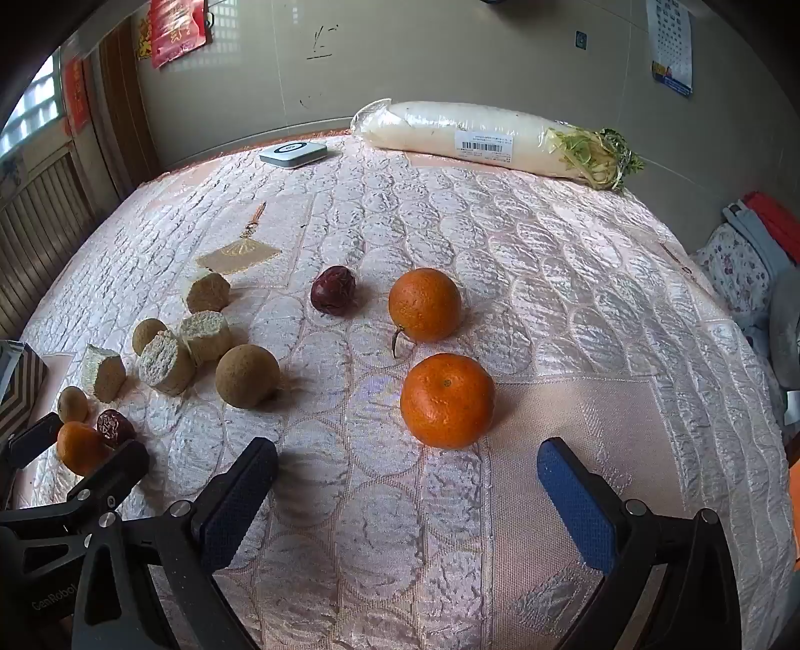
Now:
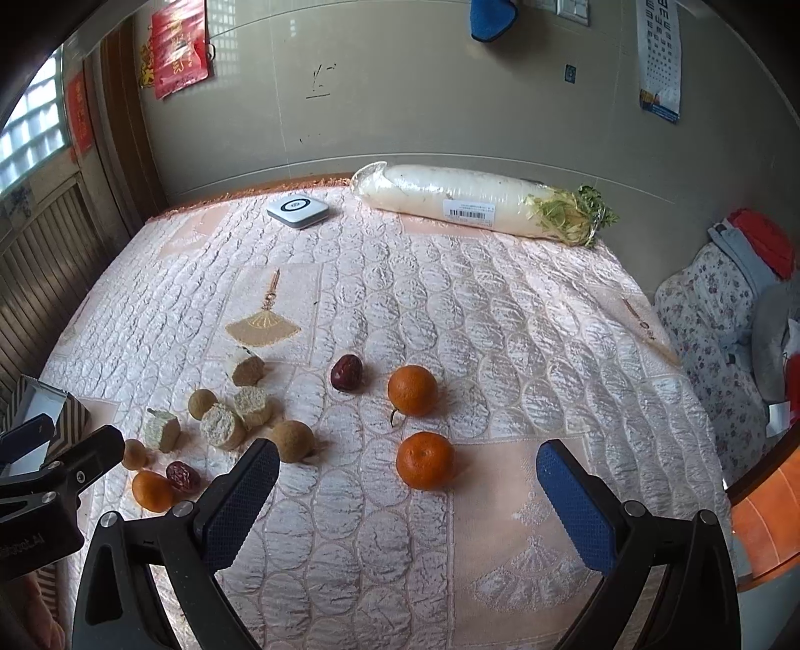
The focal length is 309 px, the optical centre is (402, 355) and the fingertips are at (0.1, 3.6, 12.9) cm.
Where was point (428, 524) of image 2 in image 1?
[451, 505]
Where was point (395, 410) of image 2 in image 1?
[400, 332]
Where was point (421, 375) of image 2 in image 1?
[437, 278]
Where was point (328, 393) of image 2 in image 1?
[307, 317]
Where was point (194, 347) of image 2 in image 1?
[158, 284]
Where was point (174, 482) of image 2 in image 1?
[103, 435]
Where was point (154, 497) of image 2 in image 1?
[77, 453]
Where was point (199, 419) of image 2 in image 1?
[140, 353]
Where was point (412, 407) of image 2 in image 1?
[425, 321]
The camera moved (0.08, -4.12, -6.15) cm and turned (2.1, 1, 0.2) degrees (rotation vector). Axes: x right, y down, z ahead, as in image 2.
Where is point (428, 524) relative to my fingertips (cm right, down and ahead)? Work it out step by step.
In image 1: (451, 505)
Lens distortion: significant, but it mostly cancels in the depth
Corrected for the turn = (451, 505) rotated by (-2.1, -1, -0.2) degrees = (447, 519)
Parallax in x = 447 − 428 = 19 px
Pixels from centre = 447 − 402 = 45 px
Depth = (focal length × move right − pixels from centre × move ahead) / parallax = (309 × 0.08 − 45 × (-6.15)) / 19 = (24.72 − (-276.75)) / 19 = 301.47 / 19 = 15.9 cm
Right of the camera ≈ 1.5 cm
Down from the camera ≈ 9.8 cm
Offset = (right, down, depth) − fingertips = (1.5, 9.8, 15.9) − (0.1, 3.6, 12.9) = (1.4, 6.2, 3.0) cm
Between the fingers? no
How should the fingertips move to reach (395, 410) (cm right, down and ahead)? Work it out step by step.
In image 1: (400, 332)
Lens distortion: small
Corrected for the turn = (400, 332) rotated by (-2.1, -1, -0.2) degrees = (395, 343)
Parallax in y = 343 − 410 = -67 px
Pixels from centre = 343 − 355 = -12 px
Depth = (focal length × move down − pixels from centre × move ahead) / parallax = (309 × (-4.12) − (-12) × (-6.15)) / (-67) = (-1273.08 − 73.8) / (-67) = -1346.88 / (-67) = 20.1 cm
Right of the camera = (x − centre x) × depth / focal length = (395 − 402) × 20.1 / 309 = -0.5 cm
Down from the camera = (y − centre y) × depth / focal length = (410 − 355) × 20.1 / 309 = 3.6 cm
Offset = (right, down, depth) − fingertips = (-0.5, 3.6, 20.1) − (0.1, 3.6, 12.9) = (-0.6, 0.0, 7.2) cm
Between the fingers? no
